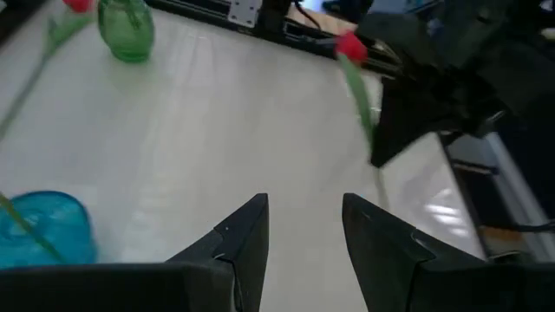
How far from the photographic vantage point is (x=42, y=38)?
39.7 centimetres

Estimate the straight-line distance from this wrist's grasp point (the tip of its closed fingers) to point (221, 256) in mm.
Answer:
54

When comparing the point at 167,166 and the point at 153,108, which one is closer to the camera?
the point at 167,166

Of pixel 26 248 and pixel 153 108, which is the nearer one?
pixel 26 248

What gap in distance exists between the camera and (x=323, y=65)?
575 millimetres

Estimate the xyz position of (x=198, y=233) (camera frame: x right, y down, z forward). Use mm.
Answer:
(-93, 85, 317)

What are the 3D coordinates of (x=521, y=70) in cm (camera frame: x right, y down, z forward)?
(16.1, -5.9, 18.5)

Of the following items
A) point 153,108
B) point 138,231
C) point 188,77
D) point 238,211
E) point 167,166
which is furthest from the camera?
point 188,77

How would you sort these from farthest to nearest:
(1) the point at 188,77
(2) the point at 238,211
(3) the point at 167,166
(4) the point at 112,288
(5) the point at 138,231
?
(1) the point at 188,77 → (3) the point at 167,166 → (5) the point at 138,231 → (2) the point at 238,211 → (4) the point at 112,288

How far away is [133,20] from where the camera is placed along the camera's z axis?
1.240ft

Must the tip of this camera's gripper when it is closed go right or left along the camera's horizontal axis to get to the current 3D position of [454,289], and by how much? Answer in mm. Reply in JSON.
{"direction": "right", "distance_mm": 20}

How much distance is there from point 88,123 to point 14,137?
0.071 metres

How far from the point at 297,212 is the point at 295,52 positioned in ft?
1.149

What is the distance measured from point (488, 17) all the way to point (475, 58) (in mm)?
25

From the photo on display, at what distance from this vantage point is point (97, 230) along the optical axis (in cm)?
28.7

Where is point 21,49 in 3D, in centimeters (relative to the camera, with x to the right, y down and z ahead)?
(-35.1, -14.8, 37.7)

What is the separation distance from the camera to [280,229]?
1.150 ft

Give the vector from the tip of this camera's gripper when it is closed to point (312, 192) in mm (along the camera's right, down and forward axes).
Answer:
(35, 29, 286)

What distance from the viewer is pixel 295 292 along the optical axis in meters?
0.313

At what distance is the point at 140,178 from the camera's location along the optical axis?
33.1cm

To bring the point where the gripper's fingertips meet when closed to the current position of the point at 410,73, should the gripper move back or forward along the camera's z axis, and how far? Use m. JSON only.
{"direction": "forward", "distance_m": 0.119}

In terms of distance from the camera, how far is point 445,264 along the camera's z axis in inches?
2.21

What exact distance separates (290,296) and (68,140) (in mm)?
315

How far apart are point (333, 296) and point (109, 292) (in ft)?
1.087

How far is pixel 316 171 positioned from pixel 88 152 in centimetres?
29.7

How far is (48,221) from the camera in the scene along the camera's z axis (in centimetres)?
20.2

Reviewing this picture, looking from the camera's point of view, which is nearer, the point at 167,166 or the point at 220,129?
the point at 167,166
